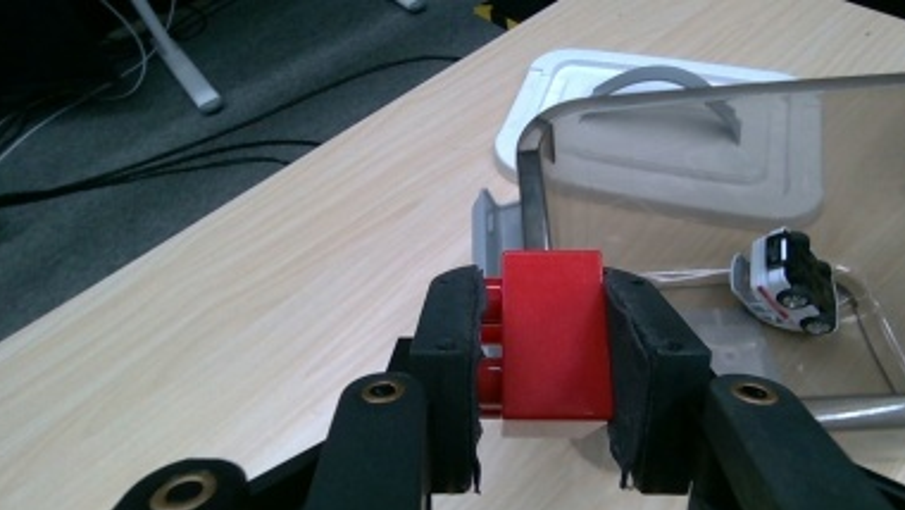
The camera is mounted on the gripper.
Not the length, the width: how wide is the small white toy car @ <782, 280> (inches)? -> 2.3in
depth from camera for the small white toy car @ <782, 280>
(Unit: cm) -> 26.9cm
